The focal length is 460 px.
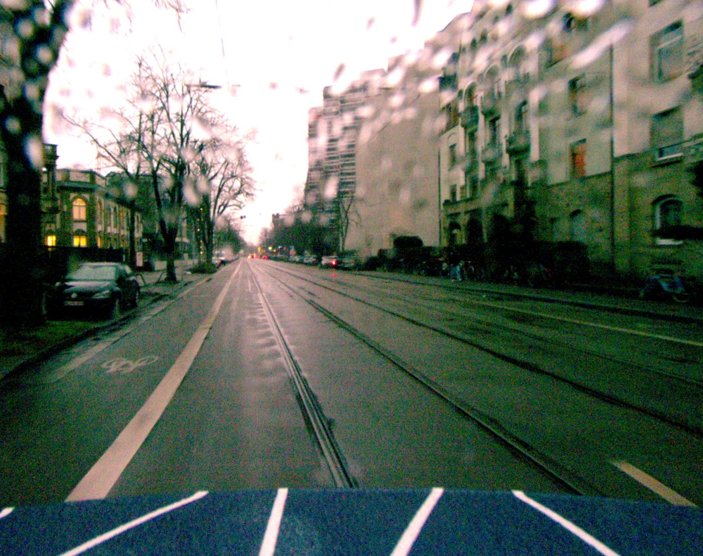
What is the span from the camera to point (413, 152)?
56.3 m

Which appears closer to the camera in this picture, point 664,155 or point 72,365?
point 72,365

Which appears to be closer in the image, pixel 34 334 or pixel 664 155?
pixel 34 334

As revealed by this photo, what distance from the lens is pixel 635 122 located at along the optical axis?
22690mm

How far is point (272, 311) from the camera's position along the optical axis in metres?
13.0

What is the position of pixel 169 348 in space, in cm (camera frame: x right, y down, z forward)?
(-340, 129, 811)

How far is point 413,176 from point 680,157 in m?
36.7

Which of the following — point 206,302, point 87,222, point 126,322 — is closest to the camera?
point 126,322

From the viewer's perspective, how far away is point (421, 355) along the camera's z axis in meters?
7.73

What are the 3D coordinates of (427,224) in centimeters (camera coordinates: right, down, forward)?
(739, -564, 4941)

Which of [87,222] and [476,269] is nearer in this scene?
[476,269]

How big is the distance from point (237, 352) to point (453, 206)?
30682mm

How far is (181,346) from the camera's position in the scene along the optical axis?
8234 mm

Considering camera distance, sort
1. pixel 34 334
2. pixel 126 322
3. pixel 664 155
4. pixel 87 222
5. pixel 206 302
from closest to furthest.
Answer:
pixel 34 334, pixel 126 322, pixel 206 302, pixel 664 155, pixel 87 222

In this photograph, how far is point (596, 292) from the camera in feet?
55.1

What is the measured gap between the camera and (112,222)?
150 feet

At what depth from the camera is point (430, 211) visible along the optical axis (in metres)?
49.3

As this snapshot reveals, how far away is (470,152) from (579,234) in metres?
13.1

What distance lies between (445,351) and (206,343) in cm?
428

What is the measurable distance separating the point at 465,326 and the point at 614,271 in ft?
54.6

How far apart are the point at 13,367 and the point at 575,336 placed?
10.1 m

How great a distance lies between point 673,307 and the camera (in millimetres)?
13955

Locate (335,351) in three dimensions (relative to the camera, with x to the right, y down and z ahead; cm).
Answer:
(-34, 125, 792)
